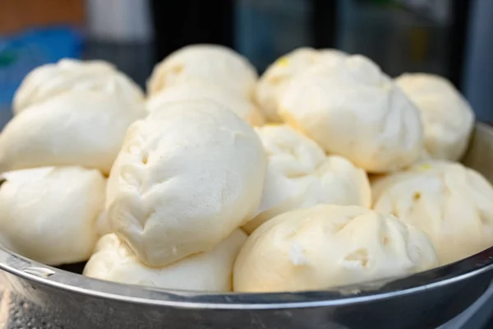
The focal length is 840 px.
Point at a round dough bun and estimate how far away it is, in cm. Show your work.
Position in the image: (329, 251)
Edge pixels: (236, 261), (428, 241)
Size in the image = √((428 − 236)² + (261 − 241)²) = 193 px
Physical size ≈ 10.5 cm
Distance from the camera = focal length × physical size / size in the image = 840 × 10.5 / 193 = 45.7 cm
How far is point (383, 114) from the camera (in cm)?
57.2
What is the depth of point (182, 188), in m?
0.465
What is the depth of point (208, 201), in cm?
46.6
